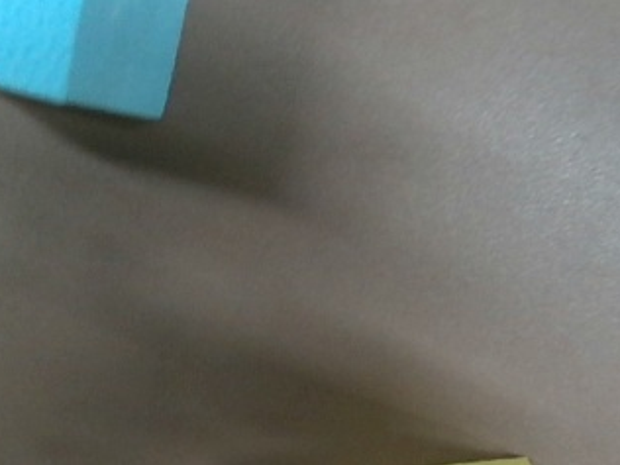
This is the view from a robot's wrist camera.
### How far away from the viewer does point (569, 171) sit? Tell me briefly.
Seen from the camera, point (569, 171) lies at a depth of 19.6 centimeters.

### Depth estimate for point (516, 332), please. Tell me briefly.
Looking through the camera, point (516, 332) is about 20.2 centimeters away.

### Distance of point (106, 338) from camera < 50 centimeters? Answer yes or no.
Yes.

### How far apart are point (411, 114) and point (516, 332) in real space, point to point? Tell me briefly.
The distance of point (411, 114) from point (516, 332) is about 6.5 centimeters.

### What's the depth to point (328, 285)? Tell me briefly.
Seen from the camera, point (328, 285) lies at a depth of 20.7 centimeters.

